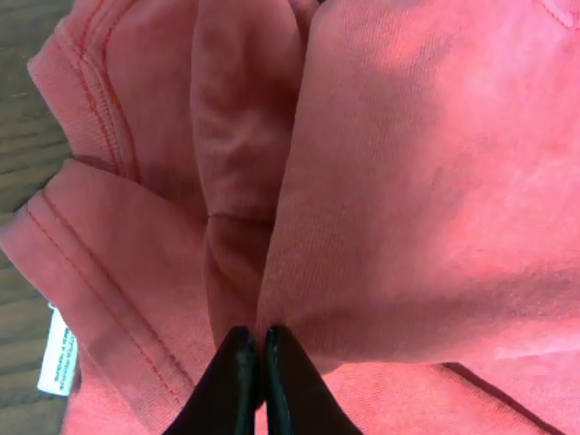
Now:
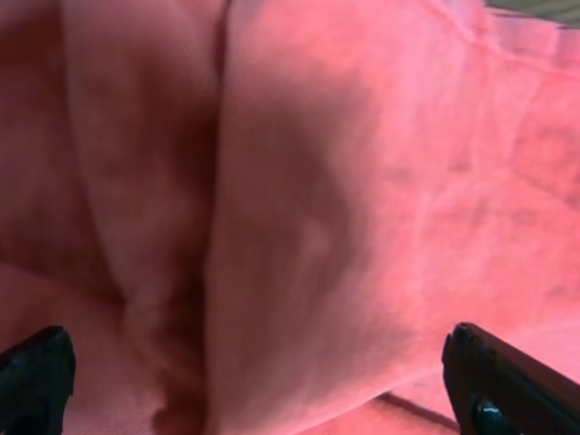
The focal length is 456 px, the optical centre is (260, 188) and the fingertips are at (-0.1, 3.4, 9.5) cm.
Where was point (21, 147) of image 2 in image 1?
[161, 104]
